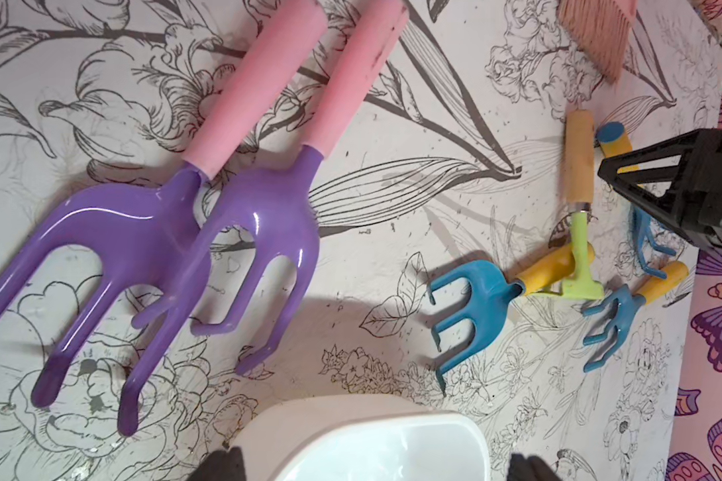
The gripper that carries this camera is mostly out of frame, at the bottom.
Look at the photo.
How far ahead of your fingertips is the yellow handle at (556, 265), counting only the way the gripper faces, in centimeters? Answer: About 26.6cm.
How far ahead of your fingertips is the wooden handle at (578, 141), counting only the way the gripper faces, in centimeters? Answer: About 32.1cm.
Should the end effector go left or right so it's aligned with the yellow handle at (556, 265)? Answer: Right.
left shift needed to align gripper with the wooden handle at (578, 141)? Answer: No.
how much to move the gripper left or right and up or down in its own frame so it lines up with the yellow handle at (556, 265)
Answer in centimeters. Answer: Right by 15.3cm, down by 11.3cm.
